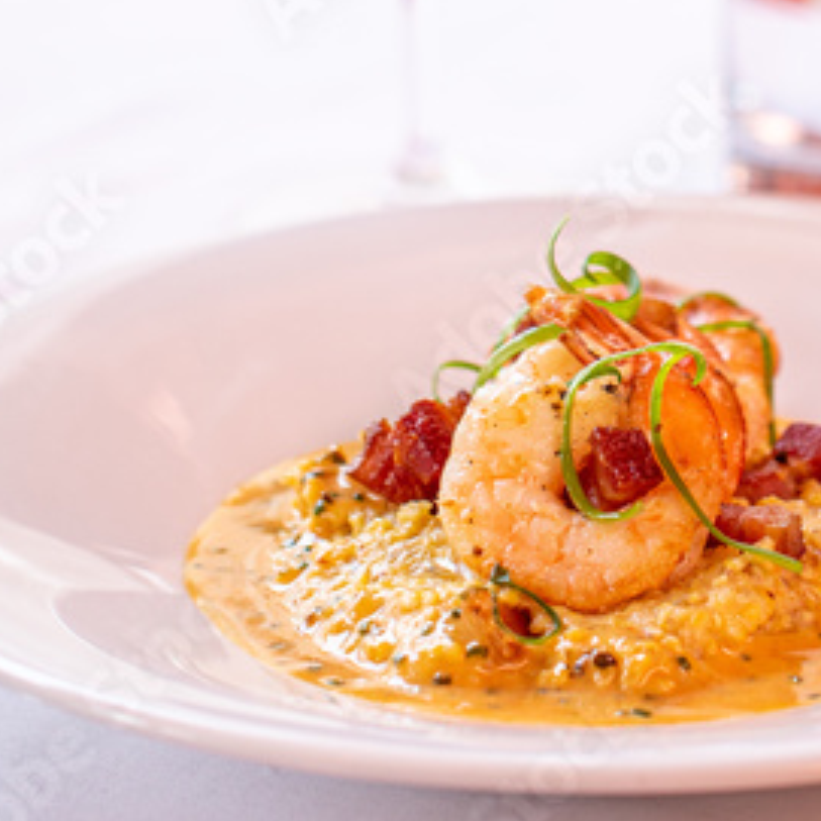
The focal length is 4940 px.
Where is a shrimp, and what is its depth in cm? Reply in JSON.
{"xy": [531, 471], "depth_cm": 83.7}
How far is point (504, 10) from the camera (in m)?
1.273
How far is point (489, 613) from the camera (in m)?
0.826
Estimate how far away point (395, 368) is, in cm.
94.9
